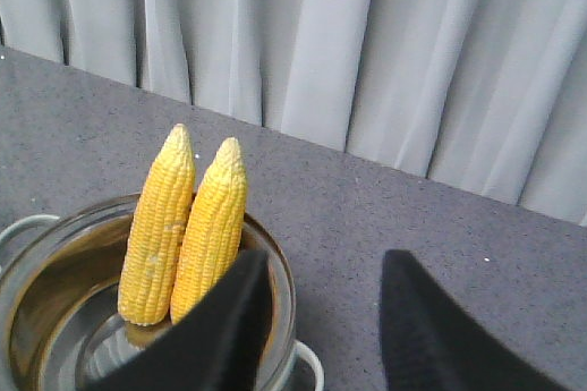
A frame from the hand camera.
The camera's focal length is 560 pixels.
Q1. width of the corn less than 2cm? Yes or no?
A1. no

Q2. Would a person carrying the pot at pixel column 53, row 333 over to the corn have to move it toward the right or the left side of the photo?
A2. right

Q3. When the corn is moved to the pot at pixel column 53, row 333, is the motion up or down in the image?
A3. down

